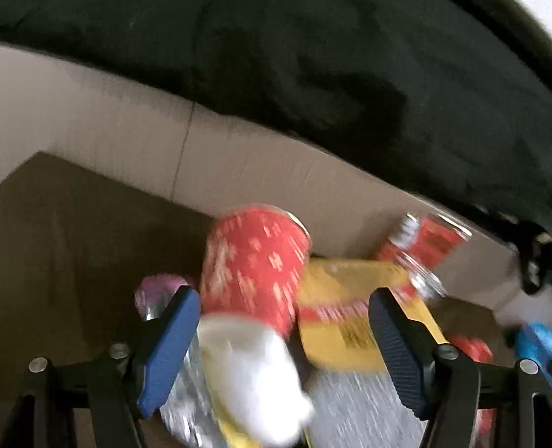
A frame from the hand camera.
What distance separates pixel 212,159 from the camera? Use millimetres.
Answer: 241
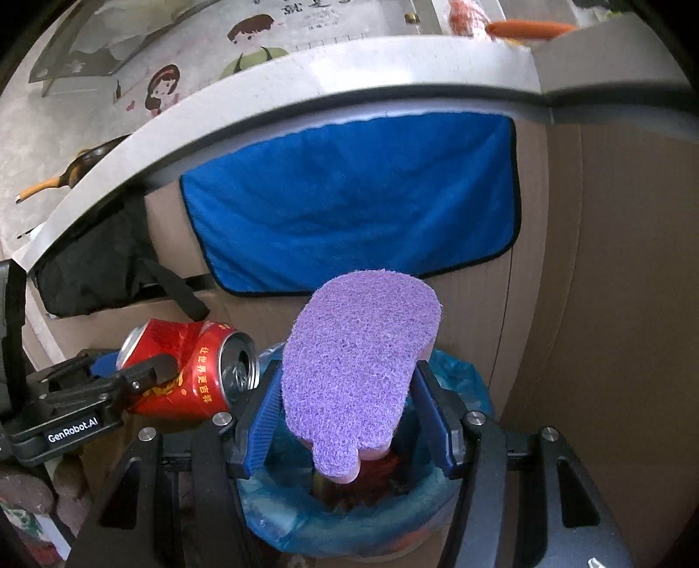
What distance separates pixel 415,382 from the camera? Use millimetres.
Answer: 102
